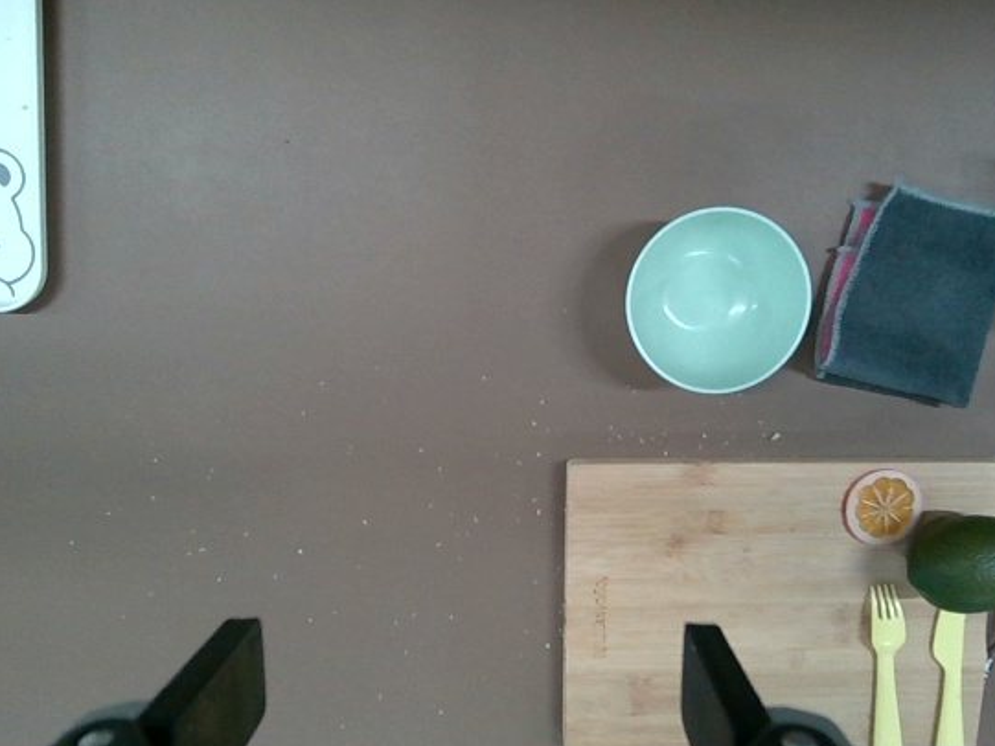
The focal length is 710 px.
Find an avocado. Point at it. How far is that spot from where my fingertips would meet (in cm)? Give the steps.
Where the fingertips would meet: at (480, 640), depth ≈ 16.4 cm
Avocado: at (970, 563), depth ≈ 47.2 cm
Ahead = object depth - fingertip depth = 47.2 - 16.4 = 30.8 cm
Right of the fingertips ≈ 30.8 cm
Down from the fingertips ≈ 6.2 cm
Straight-line distance = √(ahead² + right² + down²) = √(30.8² + 30.8² + 6.2²) = 44.0 cm
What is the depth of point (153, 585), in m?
0.543
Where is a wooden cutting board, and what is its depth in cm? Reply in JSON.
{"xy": [740, 548], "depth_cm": 52.6}
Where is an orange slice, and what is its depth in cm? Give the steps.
Pixel: (883, 502)
Opposite edges: (853, 535), (911, 477)
Size in pixels = √((911 - 853)² + (535 - 477)²) = 82 px
Physical size ≈ 5.9 cm
Distance = focal length · physical size / size in pixels = 710 · 5.9 / 82 = 51.1 cm
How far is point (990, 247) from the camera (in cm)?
48.9
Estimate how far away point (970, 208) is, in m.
0.486
